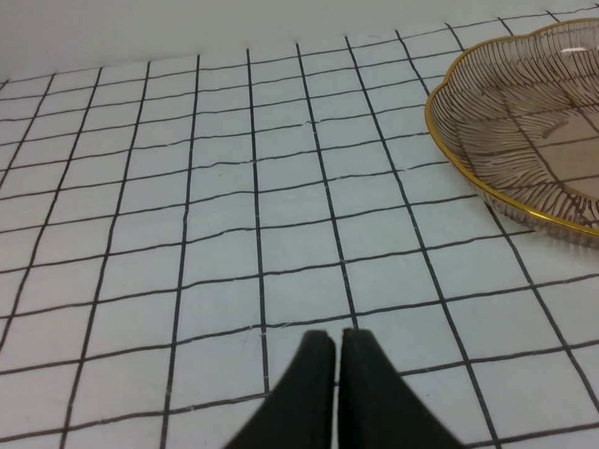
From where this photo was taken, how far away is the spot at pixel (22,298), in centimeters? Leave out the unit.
35.2
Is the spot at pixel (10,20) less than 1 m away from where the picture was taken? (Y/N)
Y
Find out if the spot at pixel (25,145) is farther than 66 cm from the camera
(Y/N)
N
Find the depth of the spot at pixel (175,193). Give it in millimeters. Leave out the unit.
414
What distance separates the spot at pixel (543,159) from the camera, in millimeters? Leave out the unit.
379
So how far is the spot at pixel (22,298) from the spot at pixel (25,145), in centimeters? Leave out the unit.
19.0
